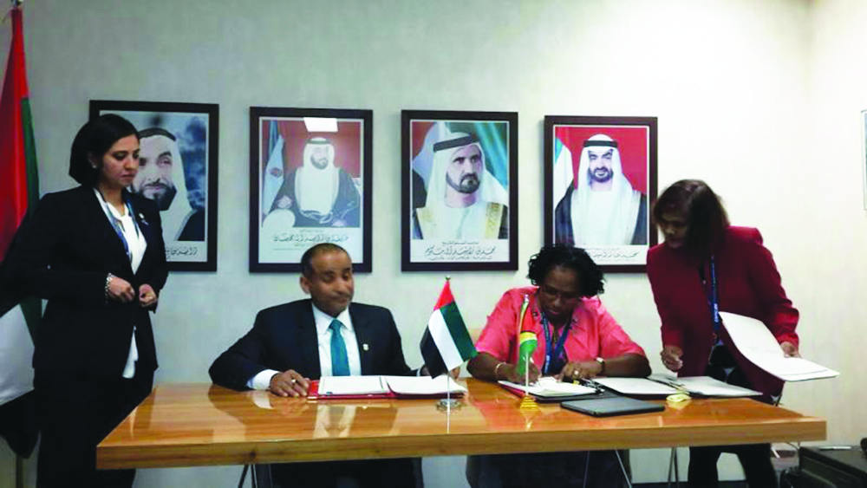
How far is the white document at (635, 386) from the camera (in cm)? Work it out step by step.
Opposite edges: (599, 385), (675, 388)
Real span ≈ 23.5 cm
Span in the image = √((675 - 599)² + (388 - 385)²) = 76 px
Focal length ≈ 710 px
Depth = focal length × real span / span in the image = 710 × 23.5 / 76 = 219.5 cm
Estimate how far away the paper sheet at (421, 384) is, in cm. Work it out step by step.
Opposite edges: (387, 385), (463, 386)
Real span ≈ 22.8 cm
Span in the image = √((463 - 387)² + (386 - 385)²) = 76 px
Depth = focal length × real span / span in the image = 710 × 22.8 / 76 = 213.0 cm
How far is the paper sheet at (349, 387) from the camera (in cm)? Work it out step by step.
Opposite edges: (317, 387), (387, 385)
Real span ≈ 21.1 cm
Span in the image = √((387 - 317)² + (387 - 385)²) = 70 px
Depth = focal length × real span / span in the image = 710 × 21.1 / 70 = 214.0 cm
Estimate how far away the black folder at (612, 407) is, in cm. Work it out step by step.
Opposite edges: (566, 409), (661, 402)
Real span ≈ 25.5 cm
Span in the image = √((661 - 566)² + (409 - 402)²) = 95 px
Depth = focal length × real span / span in the image = 710 × 25.5 / 95 = 190.6 cm
